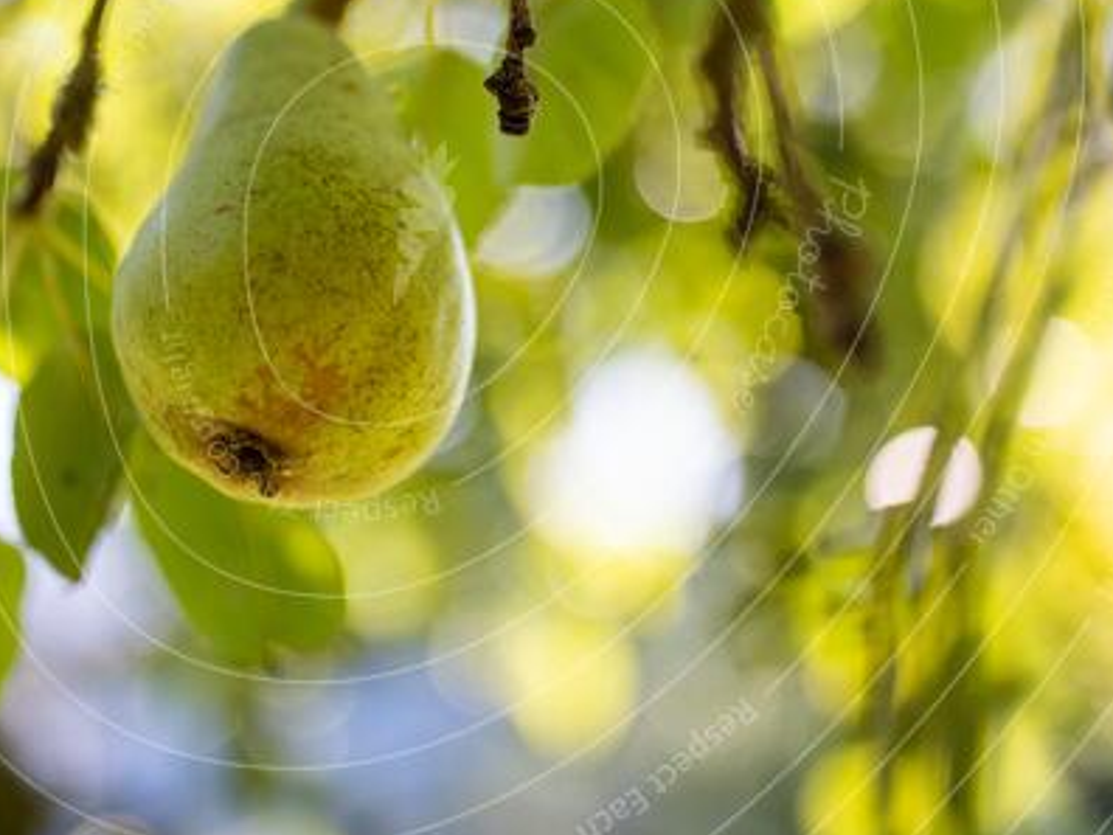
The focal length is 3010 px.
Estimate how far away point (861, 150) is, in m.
0.722
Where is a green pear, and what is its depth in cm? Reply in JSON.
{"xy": [299, 285], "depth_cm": 48.0}
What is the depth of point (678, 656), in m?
0.799
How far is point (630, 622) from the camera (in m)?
0.793
